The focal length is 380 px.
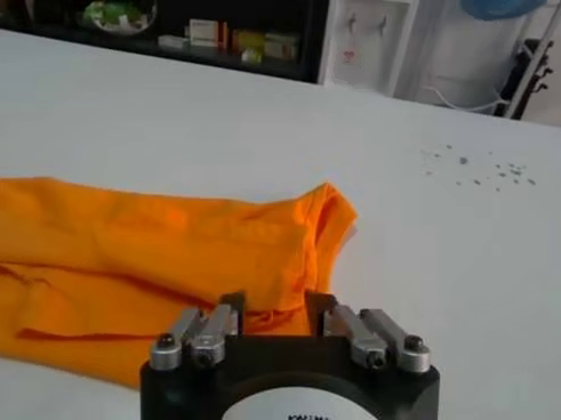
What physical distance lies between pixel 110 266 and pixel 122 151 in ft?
0.565

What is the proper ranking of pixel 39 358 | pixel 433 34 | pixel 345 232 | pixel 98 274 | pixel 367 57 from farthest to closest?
pixel 433 34
pixel 367 57
pixel 345 232
pixel 98 274
pixel 39 358

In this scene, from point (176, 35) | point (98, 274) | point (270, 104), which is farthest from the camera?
point (176, 35)

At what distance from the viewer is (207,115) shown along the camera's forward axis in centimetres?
47.9

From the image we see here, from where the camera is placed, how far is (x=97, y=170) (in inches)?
14.36

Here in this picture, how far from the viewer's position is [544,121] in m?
1.813

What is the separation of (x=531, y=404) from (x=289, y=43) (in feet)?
5.680

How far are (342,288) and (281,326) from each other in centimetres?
5.4

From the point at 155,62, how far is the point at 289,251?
0.480 meters

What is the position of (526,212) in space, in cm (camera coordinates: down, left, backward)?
(0.3, -23.7, -37.4)

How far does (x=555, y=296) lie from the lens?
294mm

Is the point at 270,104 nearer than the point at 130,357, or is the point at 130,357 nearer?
the point at 130,357

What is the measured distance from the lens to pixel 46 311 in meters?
0.231

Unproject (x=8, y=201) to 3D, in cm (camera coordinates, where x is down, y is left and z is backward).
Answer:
(-0.7, 23.8, -31.2)

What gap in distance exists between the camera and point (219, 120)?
47.0 centimetres

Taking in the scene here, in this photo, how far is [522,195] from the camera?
1.300ft

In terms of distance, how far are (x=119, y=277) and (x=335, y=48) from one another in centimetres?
139.7

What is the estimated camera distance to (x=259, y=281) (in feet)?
0.872

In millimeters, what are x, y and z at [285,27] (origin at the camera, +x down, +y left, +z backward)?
(-856, -19, -1762)

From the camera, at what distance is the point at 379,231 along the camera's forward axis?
0.335m

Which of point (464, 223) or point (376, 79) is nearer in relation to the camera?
point (464, 223)

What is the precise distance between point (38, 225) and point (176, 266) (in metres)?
0.130

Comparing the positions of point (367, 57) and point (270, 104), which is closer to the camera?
point (270, 104)
